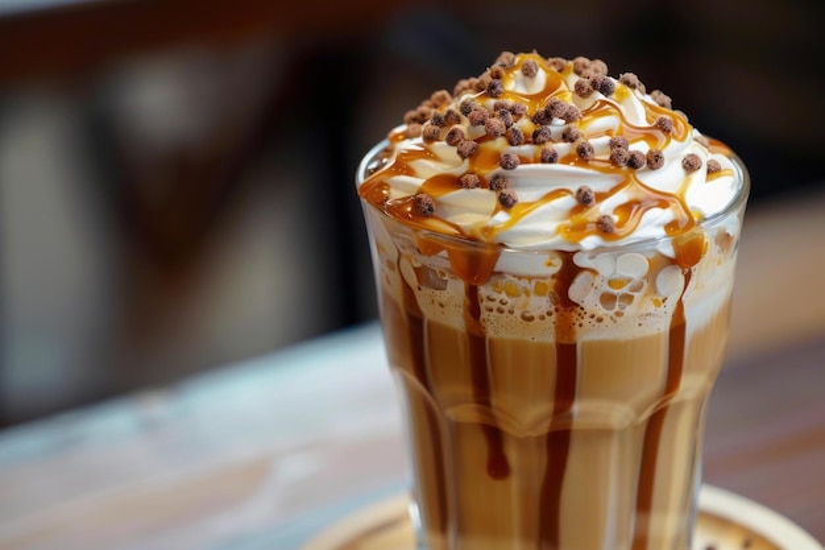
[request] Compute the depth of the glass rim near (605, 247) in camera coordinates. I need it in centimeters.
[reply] The depth is 35.6 centimeters.
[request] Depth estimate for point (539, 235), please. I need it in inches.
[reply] Somewhere near 14.1 inches.
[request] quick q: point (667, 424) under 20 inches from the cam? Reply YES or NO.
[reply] YES.
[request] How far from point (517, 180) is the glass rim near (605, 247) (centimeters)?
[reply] Approximately 2.6 centimeters.
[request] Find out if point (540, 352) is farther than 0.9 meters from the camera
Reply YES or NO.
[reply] NO.
